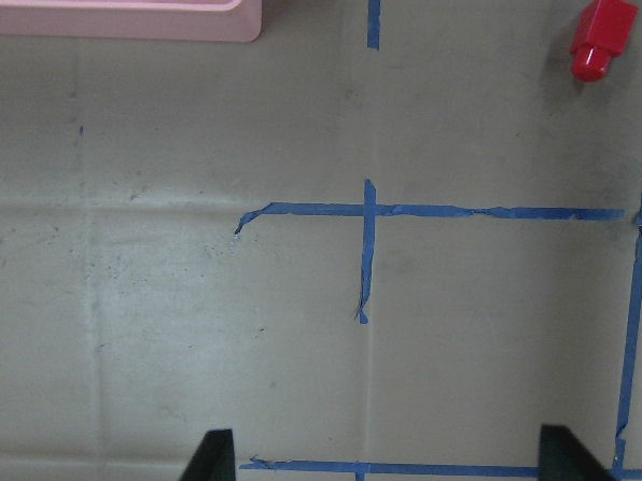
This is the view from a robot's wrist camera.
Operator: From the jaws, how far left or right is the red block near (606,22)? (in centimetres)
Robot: 18.7 cm right
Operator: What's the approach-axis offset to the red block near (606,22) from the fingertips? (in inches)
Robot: 9.8 in
